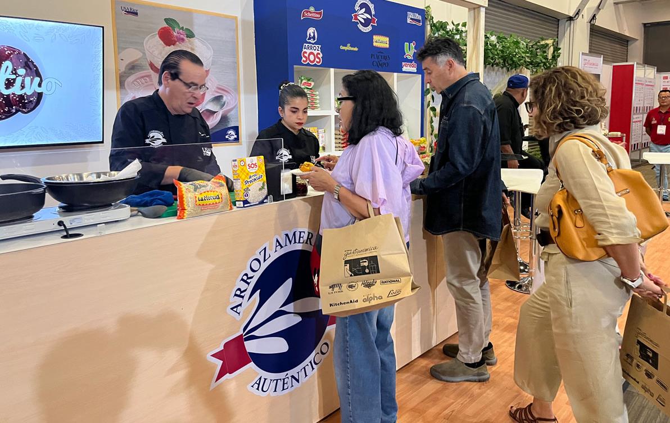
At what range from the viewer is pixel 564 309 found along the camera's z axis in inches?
72.3

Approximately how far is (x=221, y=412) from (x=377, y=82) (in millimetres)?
1374

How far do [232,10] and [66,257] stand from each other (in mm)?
3686

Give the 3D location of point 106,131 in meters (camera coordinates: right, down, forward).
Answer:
(-1.74, -0.61, 3.82)

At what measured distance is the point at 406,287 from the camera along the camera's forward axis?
176 cm

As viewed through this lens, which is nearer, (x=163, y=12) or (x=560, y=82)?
(x=560, y=82)

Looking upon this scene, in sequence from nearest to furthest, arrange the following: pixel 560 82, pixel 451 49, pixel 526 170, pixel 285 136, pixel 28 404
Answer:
pixel 28 404, pixel 560 82, pixel 451 49, pixel 285 136, pixel 526 170

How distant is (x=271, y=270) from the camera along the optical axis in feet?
6.72

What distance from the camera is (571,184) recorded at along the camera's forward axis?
1.71 meters

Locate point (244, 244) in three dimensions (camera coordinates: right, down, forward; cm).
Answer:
(-35, 13, 192)

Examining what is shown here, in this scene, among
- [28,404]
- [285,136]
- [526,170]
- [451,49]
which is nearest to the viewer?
[28,404]

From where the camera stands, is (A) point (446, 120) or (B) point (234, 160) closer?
(B) point (234, 160)

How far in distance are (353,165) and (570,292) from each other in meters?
0.91

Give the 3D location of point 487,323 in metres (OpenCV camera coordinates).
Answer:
(0.87, 0.64, 2.88)

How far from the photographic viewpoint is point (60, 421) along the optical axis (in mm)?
1461

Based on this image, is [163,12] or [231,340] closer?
[231,340]

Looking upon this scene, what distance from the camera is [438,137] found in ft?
8.34

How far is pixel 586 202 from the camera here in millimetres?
1668

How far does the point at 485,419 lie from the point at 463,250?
0.82 metres

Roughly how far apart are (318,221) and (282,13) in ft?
9.20

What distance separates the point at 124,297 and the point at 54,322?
0.21m

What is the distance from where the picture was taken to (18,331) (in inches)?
53.4

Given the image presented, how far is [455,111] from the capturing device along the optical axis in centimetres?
240
